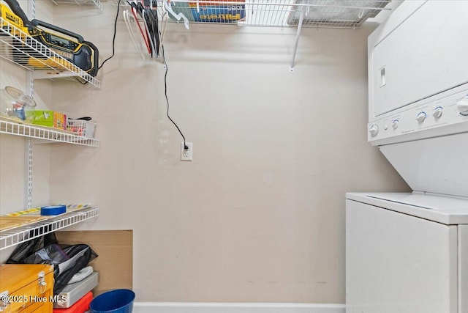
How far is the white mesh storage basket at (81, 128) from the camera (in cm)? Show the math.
Edges: (67, 127), (96, 130)
Actual span ≈ 16.3 cm
Apparent span = √((96 − 67)² + (130 − 127)²) = 29 px
Focal length ≈ 240 px
Depth = focal length × actual span / apparent span = 240 × 16.3 / 29 = 134.9 cm
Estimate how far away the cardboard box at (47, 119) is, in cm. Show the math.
Edges: (31, 115), (67, 122)
Actual span ≈ 16.6 cm
Apparent span = √((67 − 31)² + (122 − 115)²) = 37 px
Depth = focal length × actual span / apparent span = 240 × 16.6 / 37 = 107.7 cm
